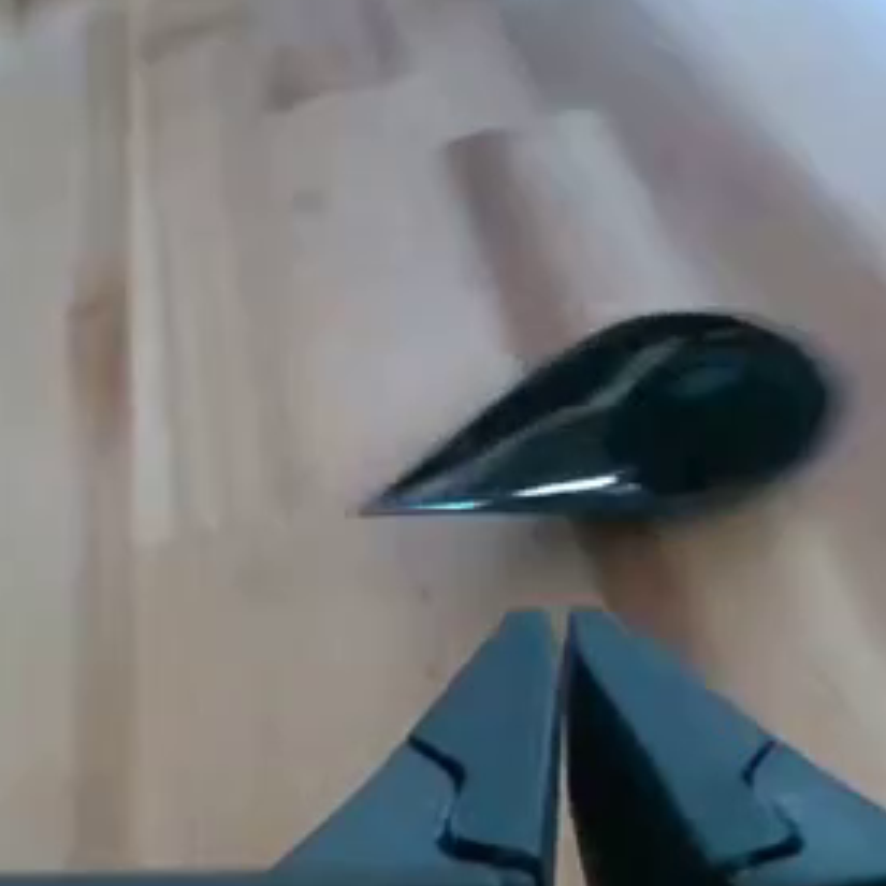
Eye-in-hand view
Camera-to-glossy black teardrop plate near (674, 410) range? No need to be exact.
19 cm
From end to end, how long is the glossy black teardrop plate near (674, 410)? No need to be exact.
7 cm
